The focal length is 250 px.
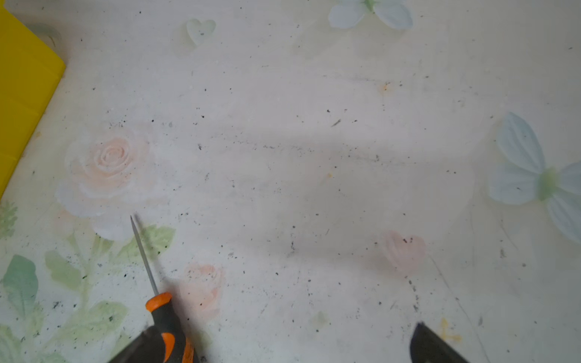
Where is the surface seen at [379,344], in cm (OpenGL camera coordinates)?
(6.9, -12.0, -19.1)

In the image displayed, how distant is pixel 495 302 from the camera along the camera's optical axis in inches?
7.74

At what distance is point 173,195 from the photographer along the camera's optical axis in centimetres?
23.2

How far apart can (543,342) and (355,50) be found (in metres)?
0.283

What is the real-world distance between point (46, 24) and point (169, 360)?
1.219 ft

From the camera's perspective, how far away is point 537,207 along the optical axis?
21.6 centimetres

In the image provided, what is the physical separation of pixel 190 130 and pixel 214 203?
0.246ft

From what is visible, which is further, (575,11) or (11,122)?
(575,11)

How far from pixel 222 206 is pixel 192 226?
0.031 metres

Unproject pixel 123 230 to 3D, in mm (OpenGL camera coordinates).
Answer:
(-153, -42, -225)

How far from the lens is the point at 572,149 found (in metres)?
0.229

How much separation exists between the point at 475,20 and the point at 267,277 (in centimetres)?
32.0

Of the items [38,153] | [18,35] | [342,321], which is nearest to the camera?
[342,321]

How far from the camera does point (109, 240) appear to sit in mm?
222

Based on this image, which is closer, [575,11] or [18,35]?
[18,35]

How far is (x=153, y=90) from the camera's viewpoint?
0.868 feet

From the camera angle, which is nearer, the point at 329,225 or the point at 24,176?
the point at 329,225

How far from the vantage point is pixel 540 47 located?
25.9 cm

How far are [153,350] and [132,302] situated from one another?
15.9 cm

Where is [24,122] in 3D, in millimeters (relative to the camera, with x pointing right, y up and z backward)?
(-259, 54, -242)

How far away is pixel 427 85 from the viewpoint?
0.829ft

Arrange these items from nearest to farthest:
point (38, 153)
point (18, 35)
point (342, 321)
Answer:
point (342, 321)
point (18, 35)
point (38, 153)

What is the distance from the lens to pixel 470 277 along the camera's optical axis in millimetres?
202
